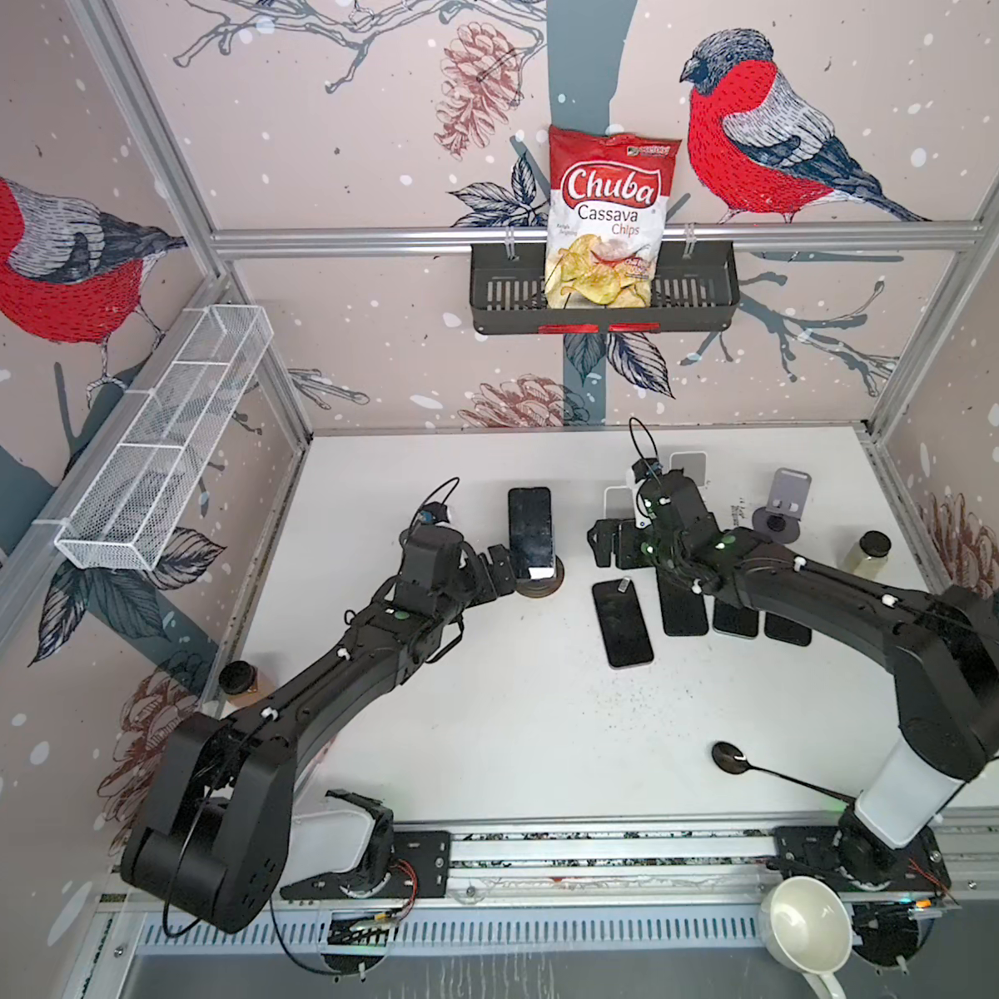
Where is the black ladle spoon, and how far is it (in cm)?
(728, 757), 81.0 cm
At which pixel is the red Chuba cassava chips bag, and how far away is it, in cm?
(606, 193), 84.5 cm
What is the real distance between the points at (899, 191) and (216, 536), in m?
1.198
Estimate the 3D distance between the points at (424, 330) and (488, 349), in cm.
12.0
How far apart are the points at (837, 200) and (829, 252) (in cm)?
8.6
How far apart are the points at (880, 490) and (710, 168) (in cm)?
66.3
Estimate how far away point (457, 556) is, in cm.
69.6
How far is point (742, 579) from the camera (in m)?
0.630
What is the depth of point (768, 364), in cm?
117.4
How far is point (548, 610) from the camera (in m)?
0.976
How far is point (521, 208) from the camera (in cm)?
94.8
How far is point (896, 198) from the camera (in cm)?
92.7
